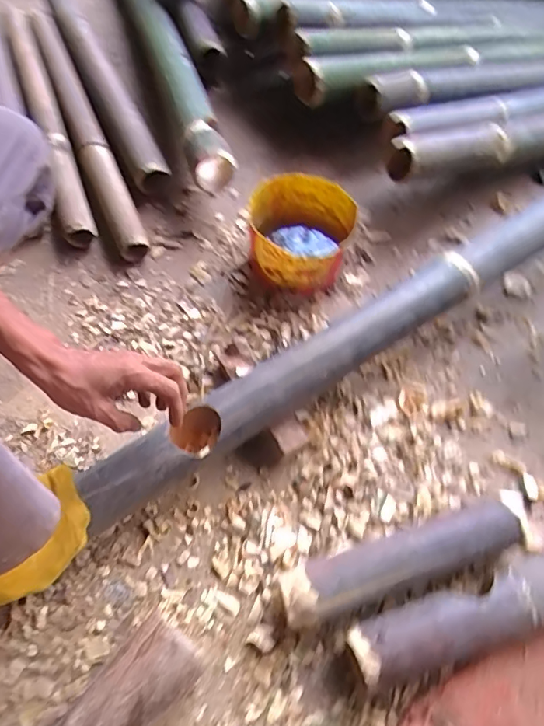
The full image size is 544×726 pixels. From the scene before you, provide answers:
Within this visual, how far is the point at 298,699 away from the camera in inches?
18.85

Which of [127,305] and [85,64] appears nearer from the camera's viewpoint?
[127,305]

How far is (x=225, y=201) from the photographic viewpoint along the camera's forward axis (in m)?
0.816

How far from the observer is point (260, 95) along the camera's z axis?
100.8 centimetres

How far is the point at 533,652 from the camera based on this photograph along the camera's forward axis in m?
0.488

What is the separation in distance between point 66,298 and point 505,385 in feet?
2.045

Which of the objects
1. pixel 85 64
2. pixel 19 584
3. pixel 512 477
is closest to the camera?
pixel 19 584

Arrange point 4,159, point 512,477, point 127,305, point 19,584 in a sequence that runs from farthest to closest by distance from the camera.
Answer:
point 127,305 > point 512,477 > point 4,159 > point 19,584

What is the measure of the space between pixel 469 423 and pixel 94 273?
564 millimetres

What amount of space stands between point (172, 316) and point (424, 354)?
1.168 feet

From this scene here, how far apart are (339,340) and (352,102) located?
496 millimetres

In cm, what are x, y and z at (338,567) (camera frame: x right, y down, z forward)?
(6.7, 20.6, 49.3)

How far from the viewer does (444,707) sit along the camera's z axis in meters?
0.467

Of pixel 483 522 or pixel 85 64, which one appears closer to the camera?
pixel 483 522

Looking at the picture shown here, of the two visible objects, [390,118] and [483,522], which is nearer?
[483,522]

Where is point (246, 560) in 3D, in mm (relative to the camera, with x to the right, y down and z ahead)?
(-28, 216, 535)

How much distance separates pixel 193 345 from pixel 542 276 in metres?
0.530

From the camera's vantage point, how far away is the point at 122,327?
679 mm

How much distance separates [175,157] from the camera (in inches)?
32.30

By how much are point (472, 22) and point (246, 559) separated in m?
1.161

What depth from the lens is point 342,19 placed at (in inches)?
34.99

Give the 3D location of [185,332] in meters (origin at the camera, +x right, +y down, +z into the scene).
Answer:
(-0.120, -0.042, 0.676)

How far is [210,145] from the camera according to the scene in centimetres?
72.8
